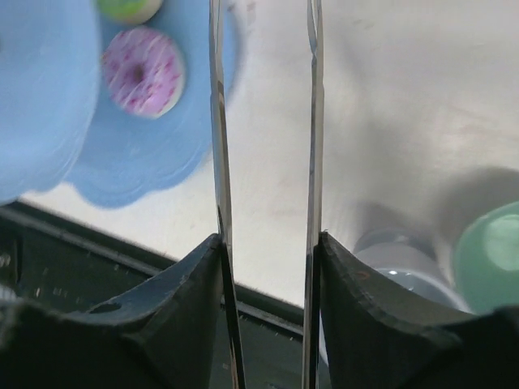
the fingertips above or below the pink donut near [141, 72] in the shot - Below.
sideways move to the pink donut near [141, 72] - 3.9 in left.
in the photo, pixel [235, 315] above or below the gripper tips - Below.
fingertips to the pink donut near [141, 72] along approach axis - 6.4 in.
